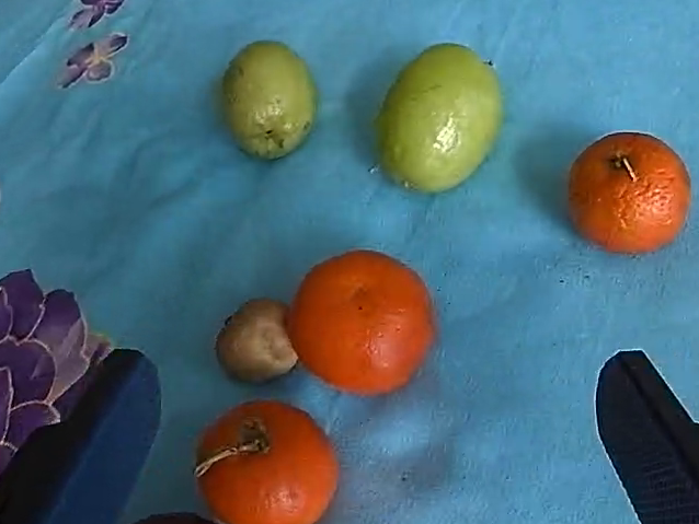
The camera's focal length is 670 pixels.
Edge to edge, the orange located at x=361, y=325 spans 3.7 centimeters.
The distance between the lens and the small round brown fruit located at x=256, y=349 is 18.0 centimeters.
